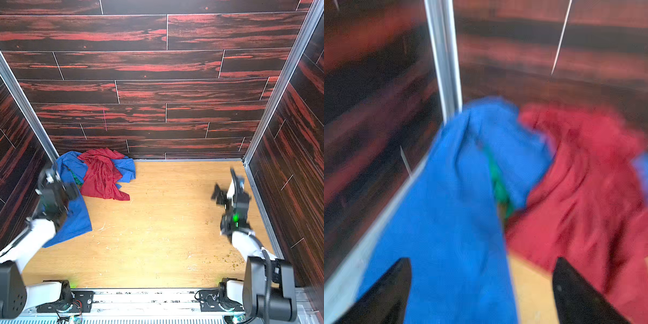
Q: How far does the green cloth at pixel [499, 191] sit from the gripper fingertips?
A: 22.9 centimeters
